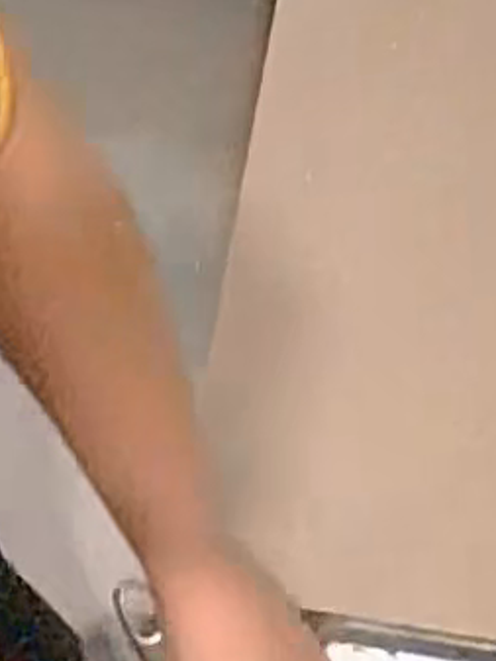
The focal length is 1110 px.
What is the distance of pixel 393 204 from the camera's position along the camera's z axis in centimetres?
96.6

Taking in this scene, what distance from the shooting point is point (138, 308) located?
397 mm

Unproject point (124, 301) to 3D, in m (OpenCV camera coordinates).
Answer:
(-0.043, -0.011, 0.395)

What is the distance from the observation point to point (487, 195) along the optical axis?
911 mm

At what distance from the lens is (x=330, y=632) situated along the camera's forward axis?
56.4 cm

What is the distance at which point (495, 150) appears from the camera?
35.51 inches

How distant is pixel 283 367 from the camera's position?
2.991ft

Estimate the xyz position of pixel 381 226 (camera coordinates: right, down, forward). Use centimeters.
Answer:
(11.7, -9.1, 96.4)

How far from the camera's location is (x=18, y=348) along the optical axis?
39.9cm

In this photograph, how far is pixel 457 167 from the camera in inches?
36.89

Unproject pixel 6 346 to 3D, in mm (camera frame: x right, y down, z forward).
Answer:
(-85, 5, 399)

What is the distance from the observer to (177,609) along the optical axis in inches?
17.52
